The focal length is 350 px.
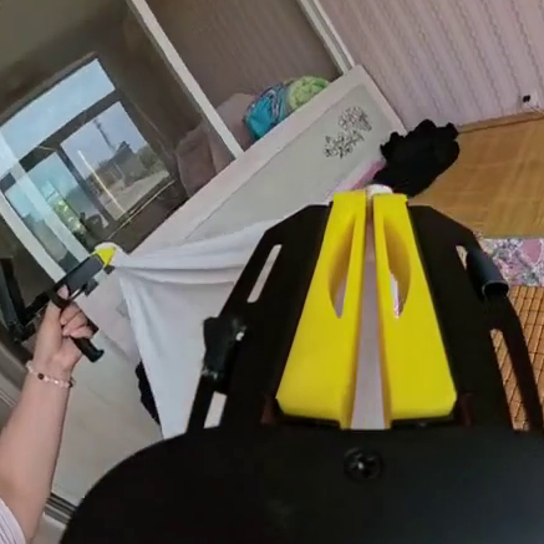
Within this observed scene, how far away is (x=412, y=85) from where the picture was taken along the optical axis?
5.352 ft

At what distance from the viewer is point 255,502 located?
0.050 m

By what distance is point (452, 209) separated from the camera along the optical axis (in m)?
1.213

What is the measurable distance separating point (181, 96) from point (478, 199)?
1.375 meters

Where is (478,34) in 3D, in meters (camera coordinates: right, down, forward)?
(0.911, -1.074, 1.163)

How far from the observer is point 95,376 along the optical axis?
1471 millimetres

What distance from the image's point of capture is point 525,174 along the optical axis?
3.416 feet

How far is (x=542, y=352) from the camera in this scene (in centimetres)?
65.6

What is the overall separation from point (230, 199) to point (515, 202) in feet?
3.813

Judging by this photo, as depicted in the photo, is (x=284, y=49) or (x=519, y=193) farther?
(x=284, y=49)

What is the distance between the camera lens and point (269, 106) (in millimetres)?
1807

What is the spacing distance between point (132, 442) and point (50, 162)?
1.260 meters

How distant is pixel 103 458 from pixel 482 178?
209.1 cm

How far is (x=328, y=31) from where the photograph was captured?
1665 millimetres

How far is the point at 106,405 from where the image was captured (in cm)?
150.2

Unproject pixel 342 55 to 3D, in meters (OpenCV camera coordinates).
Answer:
(0.362, -1.233, 1.740)

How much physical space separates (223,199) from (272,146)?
1.139 ft

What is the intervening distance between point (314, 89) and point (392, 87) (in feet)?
1.525

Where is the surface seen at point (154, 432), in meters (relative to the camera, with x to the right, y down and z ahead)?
(-0.573, 0.758, 1.604)

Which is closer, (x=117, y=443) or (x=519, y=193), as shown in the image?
(x=519, y=193)

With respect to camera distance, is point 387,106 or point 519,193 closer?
point 519,193
